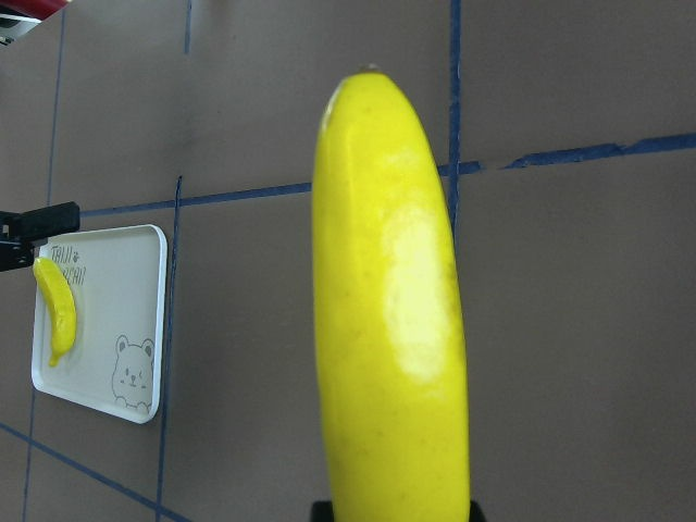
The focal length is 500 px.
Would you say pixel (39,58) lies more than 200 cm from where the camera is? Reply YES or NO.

NO

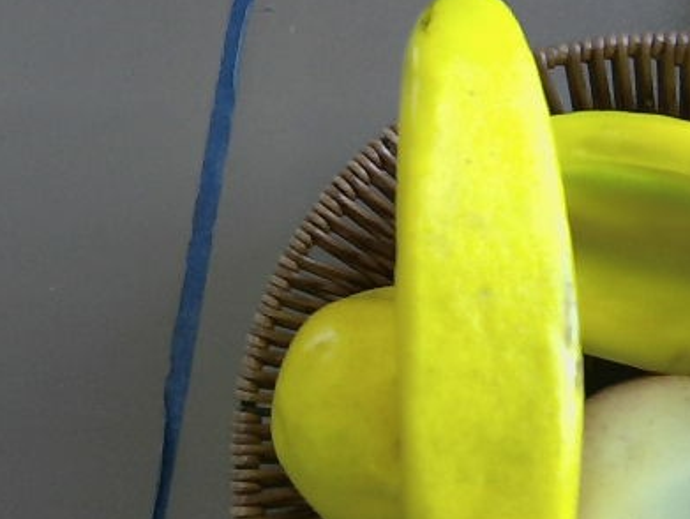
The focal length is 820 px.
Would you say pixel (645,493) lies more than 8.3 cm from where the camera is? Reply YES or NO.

YES

